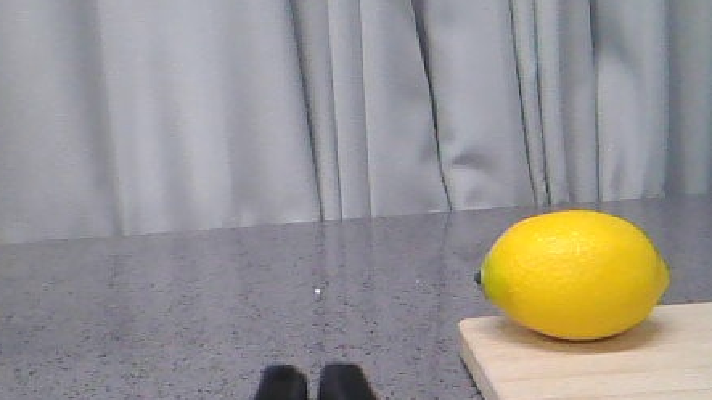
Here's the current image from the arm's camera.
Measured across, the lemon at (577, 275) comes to 9.1 cm.
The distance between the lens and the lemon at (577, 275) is 37.8 cm.
